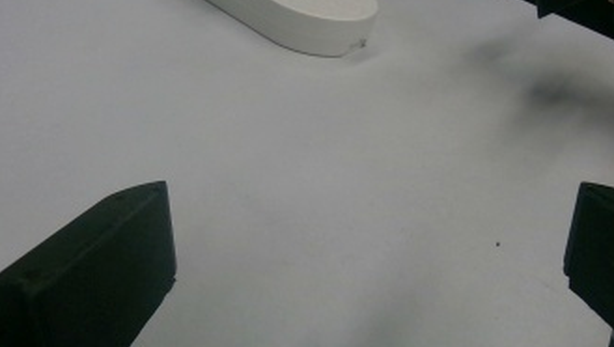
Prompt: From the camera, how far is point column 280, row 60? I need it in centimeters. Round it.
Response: The camera is separated from point column 280, row 60 by 29 cm.

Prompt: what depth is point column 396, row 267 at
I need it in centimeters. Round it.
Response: The range from the camera to point column 396, row 267 is 19 cm.

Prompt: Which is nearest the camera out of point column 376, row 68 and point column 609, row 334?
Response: In the comparison between point column 376, row 68 and point column 609, row 334, the closer to the camera is point column 609, row 334.

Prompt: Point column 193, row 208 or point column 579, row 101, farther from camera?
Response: Between point column 193, row 208 and point column 579, row 101, the more distant from the lens is point column 579, row 101.

